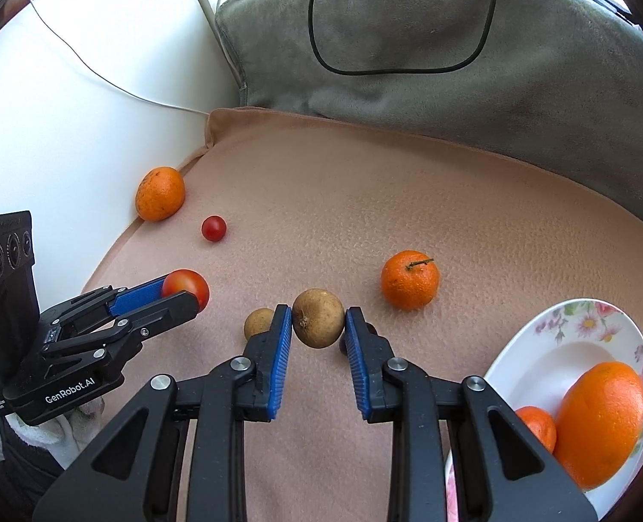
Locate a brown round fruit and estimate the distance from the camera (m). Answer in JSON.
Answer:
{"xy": [317, 317], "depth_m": 0.115}

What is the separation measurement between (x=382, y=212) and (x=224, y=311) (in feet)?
0.491

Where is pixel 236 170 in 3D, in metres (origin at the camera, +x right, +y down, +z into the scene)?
(-0.103, -0.109, 0.295)

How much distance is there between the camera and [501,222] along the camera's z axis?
0.174 metres

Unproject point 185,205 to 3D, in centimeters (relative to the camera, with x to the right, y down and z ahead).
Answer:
(-16.7, -6.7, 29.0)

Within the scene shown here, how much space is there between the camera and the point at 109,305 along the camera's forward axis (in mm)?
141

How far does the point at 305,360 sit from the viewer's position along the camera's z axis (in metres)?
0.164

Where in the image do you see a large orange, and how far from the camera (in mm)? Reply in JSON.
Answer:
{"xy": [160, 192], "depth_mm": 261}

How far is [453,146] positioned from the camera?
0.214 m

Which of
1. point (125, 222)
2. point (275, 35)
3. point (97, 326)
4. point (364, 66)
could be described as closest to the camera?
point (97, 326)

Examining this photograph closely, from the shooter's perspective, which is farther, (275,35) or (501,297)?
(275,35)

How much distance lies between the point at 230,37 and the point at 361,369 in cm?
39.6

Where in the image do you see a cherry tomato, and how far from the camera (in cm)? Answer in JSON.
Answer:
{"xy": [213, 228], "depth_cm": 23.2}

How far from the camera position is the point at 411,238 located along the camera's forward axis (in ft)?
0.624

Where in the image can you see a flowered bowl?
[570, 319]

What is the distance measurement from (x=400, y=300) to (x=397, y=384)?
8.3cm

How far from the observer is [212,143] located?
0.349 meters

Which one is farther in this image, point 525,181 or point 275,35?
point 275,35

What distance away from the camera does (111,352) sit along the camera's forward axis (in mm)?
92

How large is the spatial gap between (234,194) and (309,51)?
183 millimetres

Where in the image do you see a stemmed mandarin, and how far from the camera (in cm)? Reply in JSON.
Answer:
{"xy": [410, 279], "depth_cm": 14.6}

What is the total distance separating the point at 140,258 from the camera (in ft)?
0.853
